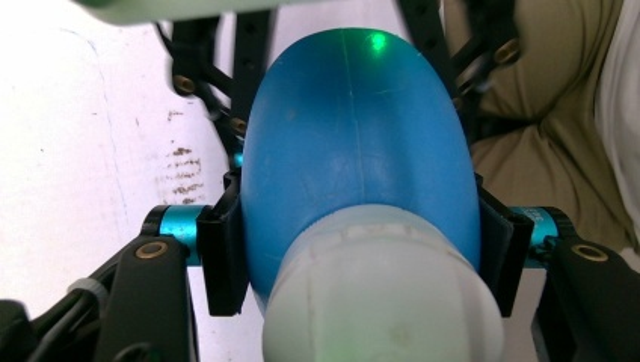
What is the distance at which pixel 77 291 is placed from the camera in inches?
2.68

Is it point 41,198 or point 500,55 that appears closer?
point 500,55

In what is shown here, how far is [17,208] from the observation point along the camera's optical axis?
30.2cm

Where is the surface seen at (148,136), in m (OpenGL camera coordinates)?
(-0.153, 0.040, -0.292)

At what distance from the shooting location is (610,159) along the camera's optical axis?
367mm

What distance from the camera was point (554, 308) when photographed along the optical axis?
2.67 inches

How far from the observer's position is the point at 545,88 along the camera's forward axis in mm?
407

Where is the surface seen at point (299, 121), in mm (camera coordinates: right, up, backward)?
(-4, 12, -69)

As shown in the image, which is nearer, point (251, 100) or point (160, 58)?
point (251, 100)

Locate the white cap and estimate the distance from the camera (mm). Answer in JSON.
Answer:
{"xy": [382, 300], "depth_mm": 55}

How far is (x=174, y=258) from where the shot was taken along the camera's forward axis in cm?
7.1

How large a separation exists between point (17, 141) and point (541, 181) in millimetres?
559

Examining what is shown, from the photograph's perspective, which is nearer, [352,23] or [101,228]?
[352,23]

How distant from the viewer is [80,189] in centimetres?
29.8

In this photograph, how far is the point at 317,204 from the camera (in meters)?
0.068

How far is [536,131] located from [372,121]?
0.468 metres

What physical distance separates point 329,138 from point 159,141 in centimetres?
26.9

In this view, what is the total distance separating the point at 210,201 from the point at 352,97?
0.255m
